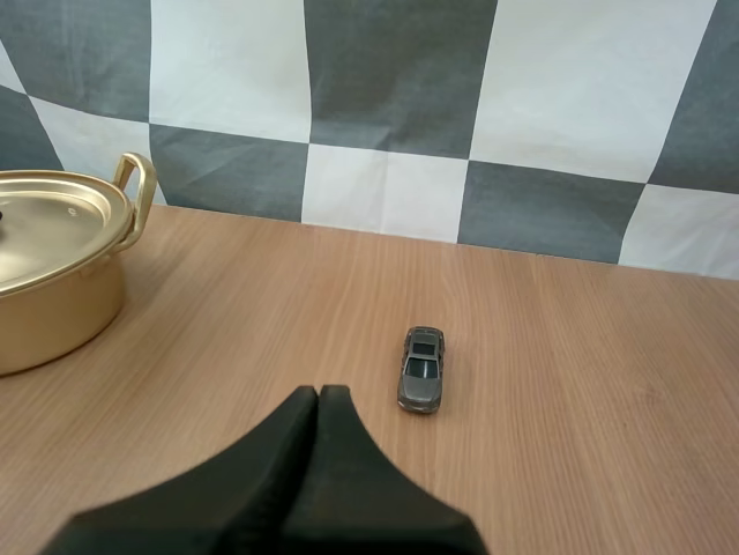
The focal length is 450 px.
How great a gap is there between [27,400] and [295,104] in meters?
0.316

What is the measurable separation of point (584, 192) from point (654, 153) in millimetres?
61

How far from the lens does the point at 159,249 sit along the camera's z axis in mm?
397

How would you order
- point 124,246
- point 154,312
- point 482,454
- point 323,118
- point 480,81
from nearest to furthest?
point 482,454
point 124,246
point 154,312
point 480,81
point 323,118

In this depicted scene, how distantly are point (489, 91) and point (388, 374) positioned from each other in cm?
26.2

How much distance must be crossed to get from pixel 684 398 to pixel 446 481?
181mm

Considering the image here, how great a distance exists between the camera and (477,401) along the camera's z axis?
0.923 feet

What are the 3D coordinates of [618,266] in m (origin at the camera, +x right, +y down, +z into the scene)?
(0.237, -0.015, 0.428)

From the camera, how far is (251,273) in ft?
1.238

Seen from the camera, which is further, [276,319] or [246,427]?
[276,319]

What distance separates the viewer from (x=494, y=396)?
0.286 metres

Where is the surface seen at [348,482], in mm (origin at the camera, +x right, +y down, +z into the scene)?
(-4, 30, 66)

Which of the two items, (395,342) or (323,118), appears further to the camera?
(323,118)

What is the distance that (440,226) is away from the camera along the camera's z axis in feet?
1.451

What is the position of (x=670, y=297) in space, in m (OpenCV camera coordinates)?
(0.263, 0.014, 0.391)

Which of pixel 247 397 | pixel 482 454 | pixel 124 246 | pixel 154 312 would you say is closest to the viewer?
pixel 482 454

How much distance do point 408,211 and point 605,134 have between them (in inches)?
7.28

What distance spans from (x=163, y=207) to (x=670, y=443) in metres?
0.472

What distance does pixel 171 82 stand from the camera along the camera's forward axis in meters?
0.425

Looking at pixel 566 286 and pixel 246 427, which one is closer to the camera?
pixel 246 427

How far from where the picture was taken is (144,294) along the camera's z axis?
1.130 feet

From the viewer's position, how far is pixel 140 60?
0.420 meters

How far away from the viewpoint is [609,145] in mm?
386
